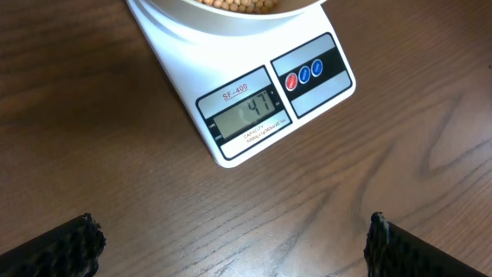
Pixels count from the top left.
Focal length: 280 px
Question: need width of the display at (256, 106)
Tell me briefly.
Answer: The display at (256, 106) has a width of 0.7 inches.

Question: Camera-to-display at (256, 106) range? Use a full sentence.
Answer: The distance between the lens and the display at (256, 106) is 9.1 inches.

